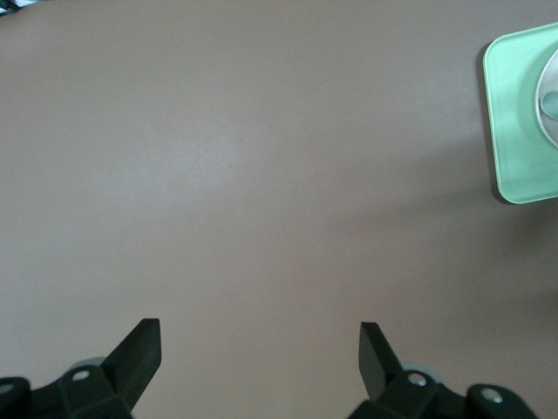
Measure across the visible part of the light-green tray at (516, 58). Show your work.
Real size ≈ 26.5 cm
Opposite edges: (520, 31), (520, 202)
Size in the image = 202 - 31 = 171 px
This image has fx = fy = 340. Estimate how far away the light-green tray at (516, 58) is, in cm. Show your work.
Distance = focal length * real size / size in the image = 340 * 26.5 / 171 = 52.7 cm
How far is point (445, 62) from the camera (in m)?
0.534
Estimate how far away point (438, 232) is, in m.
0.573
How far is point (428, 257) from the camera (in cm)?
58.1
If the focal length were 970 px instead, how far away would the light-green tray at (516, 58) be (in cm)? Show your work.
Distance = focal length * real size / size in the image = 970 * 26.5 / 171 = 150.3 cm
